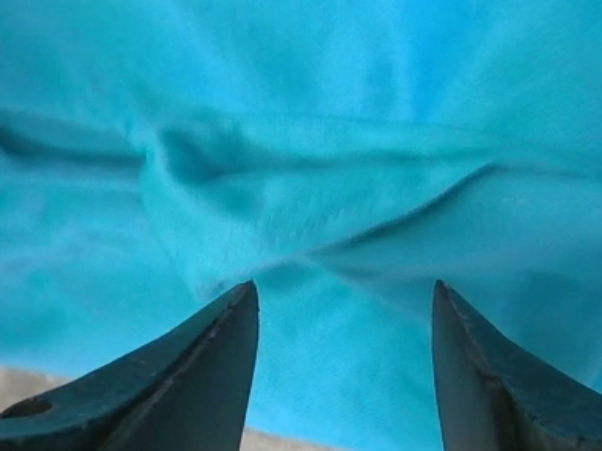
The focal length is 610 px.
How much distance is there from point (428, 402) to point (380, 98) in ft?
0.318

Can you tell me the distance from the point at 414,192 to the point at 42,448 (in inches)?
4.92

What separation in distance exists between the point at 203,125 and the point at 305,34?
41 millimetres

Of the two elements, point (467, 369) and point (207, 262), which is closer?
point (467, 369)

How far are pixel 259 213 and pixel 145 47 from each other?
6.9 centimetres

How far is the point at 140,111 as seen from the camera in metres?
0.202

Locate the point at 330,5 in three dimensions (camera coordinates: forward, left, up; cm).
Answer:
(17.6, -0.9, 6.3)

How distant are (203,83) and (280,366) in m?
0.096

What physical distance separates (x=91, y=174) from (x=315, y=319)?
0.090m

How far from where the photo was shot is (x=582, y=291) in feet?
0.538

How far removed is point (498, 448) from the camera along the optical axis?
0.070 m

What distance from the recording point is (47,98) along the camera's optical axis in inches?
8.38

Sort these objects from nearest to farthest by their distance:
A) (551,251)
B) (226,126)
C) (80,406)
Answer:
(80,406)
(551,251)
(226,126)

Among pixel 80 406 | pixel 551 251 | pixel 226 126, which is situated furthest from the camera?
pixel 226 126

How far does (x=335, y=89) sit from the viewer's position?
0.596 feet

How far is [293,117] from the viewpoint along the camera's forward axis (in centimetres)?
18.6

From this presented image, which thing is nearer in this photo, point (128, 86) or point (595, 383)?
point (595, 383)

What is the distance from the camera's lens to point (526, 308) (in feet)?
0.563

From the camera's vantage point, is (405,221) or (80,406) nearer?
(80,406)

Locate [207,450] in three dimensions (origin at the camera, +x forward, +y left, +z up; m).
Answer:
(0.106, 0.016, -0.038)

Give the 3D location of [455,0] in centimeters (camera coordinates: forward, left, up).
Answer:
(15.8, -4.1, 6.0)

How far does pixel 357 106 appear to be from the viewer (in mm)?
180

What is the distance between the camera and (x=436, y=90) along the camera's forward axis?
167 mm
